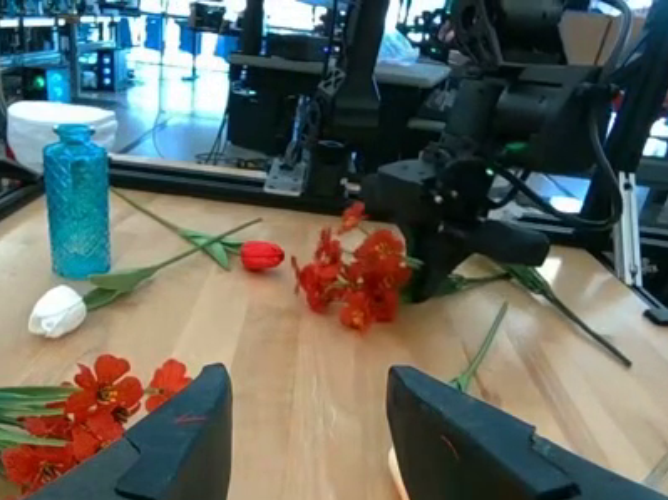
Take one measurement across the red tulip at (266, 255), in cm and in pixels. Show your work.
Real span: about 4.3 cm
Edge pixels: (241, 255), (283, 255)
Apparent span = 283 - 241 = 42 px
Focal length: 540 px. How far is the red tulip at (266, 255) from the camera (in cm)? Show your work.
Distance from the camera = focal length * real span / apparent span = 540 * 4.3 / 42 = 55.3 cm
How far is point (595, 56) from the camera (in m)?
2.14
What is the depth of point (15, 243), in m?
0.57
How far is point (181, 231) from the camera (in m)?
0.64
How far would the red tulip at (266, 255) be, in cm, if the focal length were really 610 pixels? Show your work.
Distance from the camera = focal length * real span / apparent span = 610 * 4.3 / 42 = 62.5 cm
